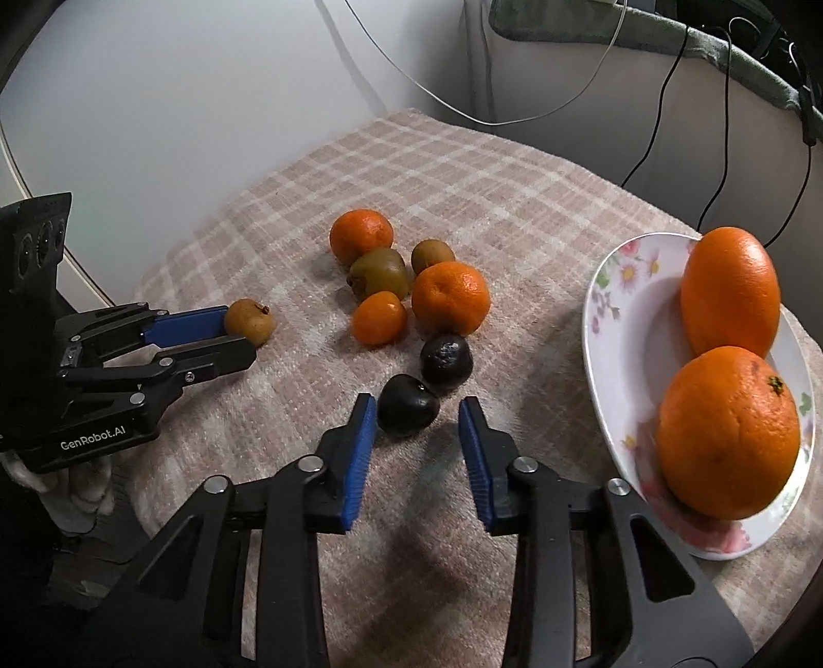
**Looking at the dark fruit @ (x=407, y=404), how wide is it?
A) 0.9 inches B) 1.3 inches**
A) 0.9 inches

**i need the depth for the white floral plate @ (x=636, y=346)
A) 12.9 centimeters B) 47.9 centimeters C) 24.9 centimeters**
A) 12.9 centimeters

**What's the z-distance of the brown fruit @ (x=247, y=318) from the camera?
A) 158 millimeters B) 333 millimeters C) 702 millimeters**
A) 158 millimeters

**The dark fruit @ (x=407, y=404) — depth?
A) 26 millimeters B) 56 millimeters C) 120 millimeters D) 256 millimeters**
C) 120 millimeters

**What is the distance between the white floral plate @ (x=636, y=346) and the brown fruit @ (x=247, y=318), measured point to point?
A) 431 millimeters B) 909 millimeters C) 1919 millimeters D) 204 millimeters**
D) 204 millimeters

